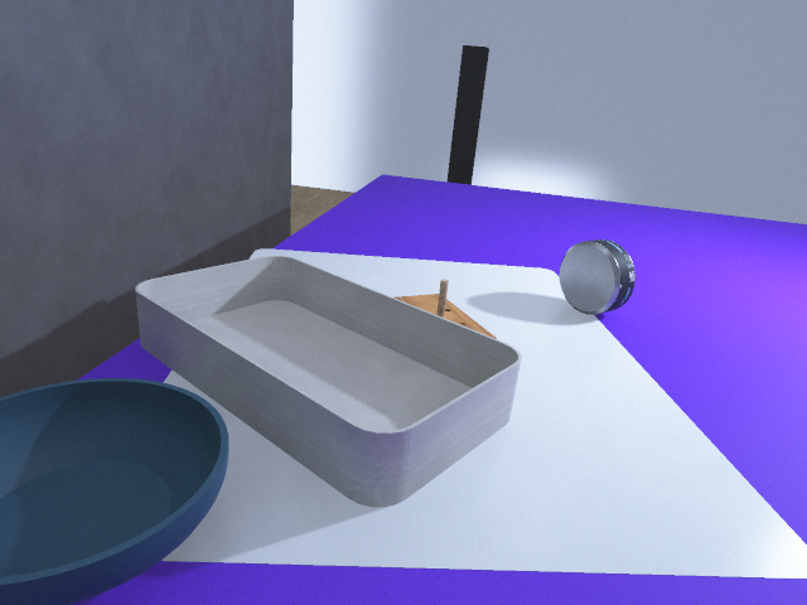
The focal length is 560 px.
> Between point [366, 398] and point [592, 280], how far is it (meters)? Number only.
0.329
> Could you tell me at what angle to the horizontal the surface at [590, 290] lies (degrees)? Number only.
90
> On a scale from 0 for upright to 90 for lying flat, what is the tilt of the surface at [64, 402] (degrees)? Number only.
11
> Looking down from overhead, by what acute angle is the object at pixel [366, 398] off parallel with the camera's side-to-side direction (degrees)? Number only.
41
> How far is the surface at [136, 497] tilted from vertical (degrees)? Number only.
90
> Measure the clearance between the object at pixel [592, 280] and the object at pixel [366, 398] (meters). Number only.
0.235
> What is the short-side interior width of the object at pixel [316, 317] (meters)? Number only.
0.161
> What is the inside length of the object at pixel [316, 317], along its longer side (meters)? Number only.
0.298
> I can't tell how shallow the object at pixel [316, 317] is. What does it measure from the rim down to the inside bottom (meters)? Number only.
0.050
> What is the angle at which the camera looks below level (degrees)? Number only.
22
